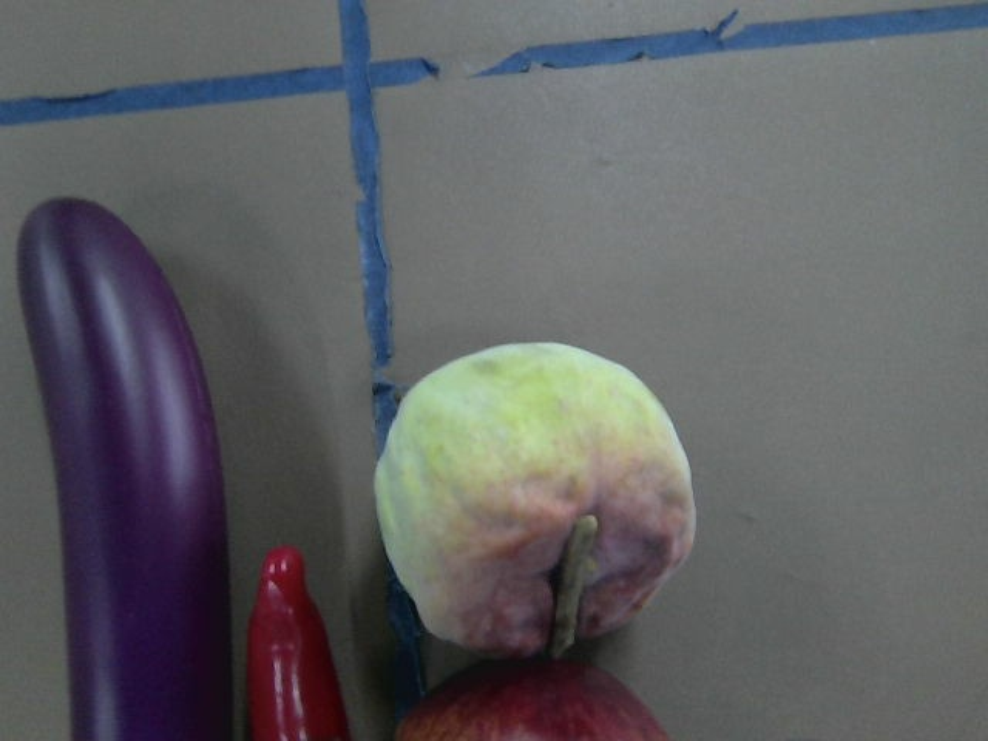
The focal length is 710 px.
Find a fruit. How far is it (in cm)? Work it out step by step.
Position in the image: (522, 439)
Edges: (384, 544), (680, 446)
Size in pixels = √((680 − 384)² + (544 − 446)²) = 312 px
Real size ≈ 7.5 cm
Distance = focal length × real size / size in pixels = 710 × 7.5 / 312 = 17.1 cm
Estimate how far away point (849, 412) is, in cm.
23.1
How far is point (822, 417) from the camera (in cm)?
23.1
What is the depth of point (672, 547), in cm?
17.1
